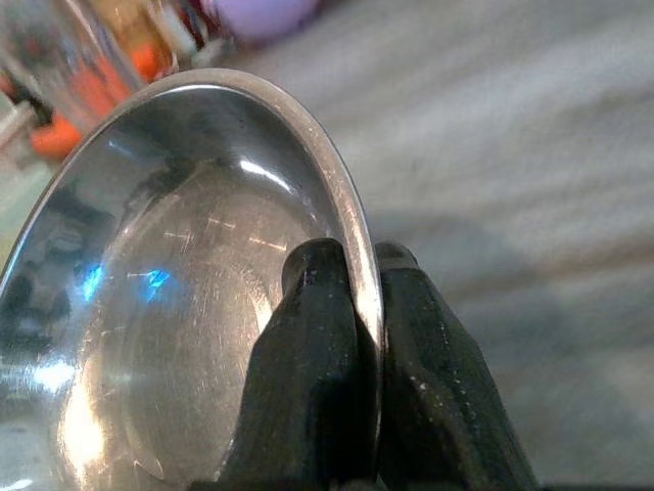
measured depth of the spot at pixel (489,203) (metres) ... 0.152
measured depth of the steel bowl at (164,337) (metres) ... 0.151
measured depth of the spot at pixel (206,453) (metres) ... 0.126
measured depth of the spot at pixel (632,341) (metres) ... 0.102
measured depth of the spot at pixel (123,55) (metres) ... 0.308
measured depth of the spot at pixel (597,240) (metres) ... 0.123
